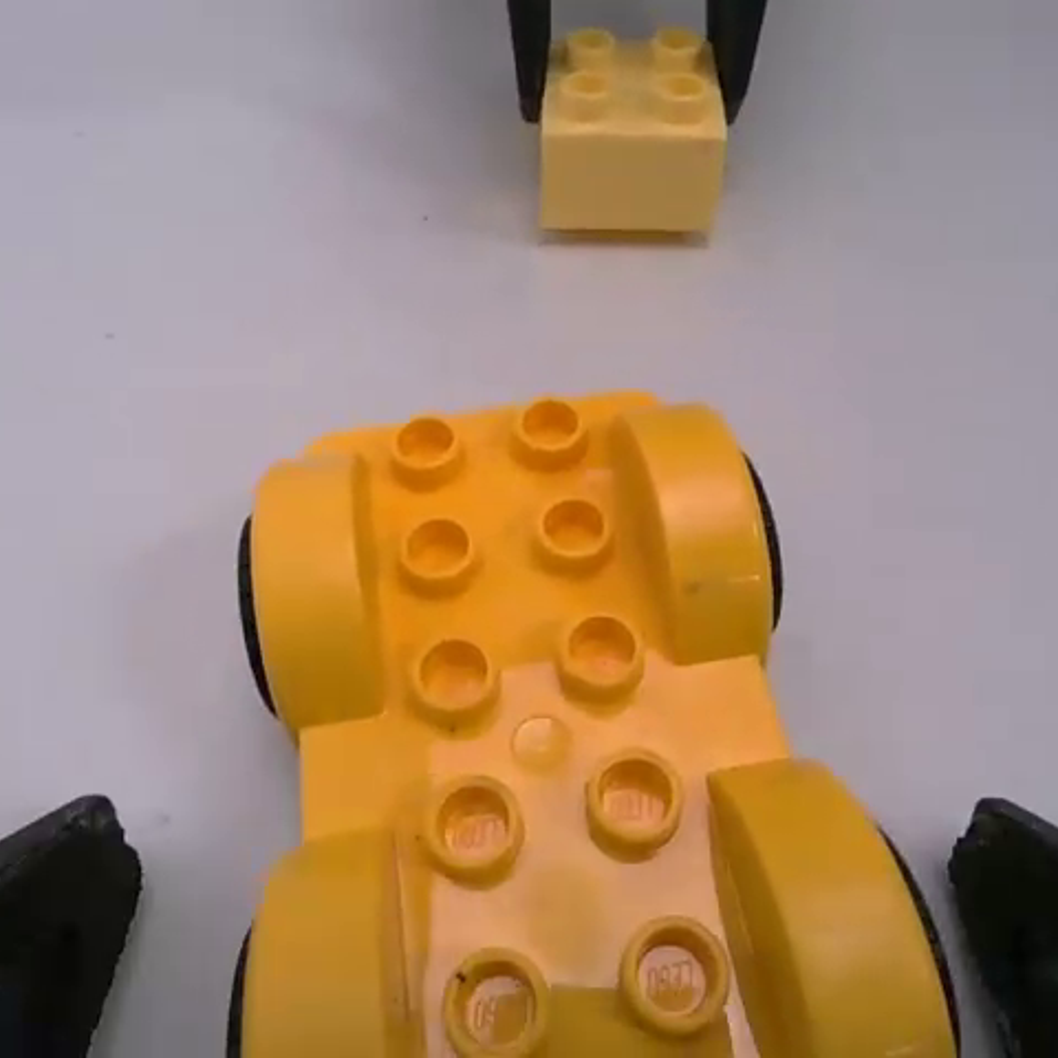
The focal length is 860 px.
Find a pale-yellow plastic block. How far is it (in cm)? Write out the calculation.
Position in the image: (631, 111)
Edges: (541, 131), (726, 131)
Apparent span = 726 − 541 = 185 px
Actual span ≈ 3.3 cm
Distance from the camera = focal length × actual span / apparent span = 860 × 3.3 / 185 = 15.3 cm
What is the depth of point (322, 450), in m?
0.11
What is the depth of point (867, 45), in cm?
20.9
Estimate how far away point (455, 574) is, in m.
0.10
